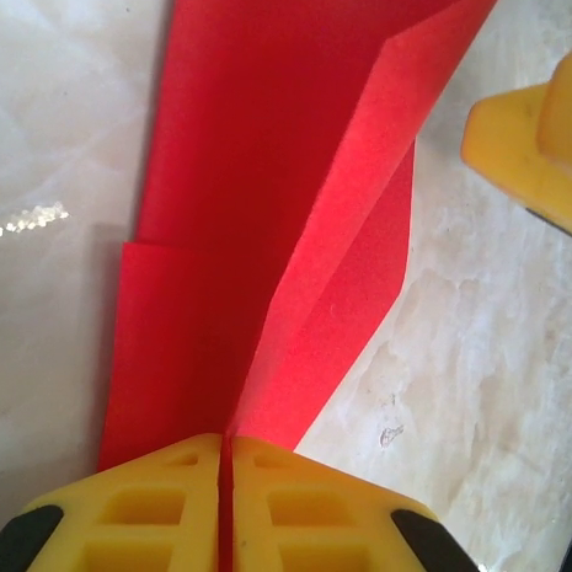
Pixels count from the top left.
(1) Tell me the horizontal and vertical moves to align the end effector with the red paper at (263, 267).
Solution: right 0.6 cm, then up 3.6 cm
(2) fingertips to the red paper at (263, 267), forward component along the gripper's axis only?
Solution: 1.0 cm
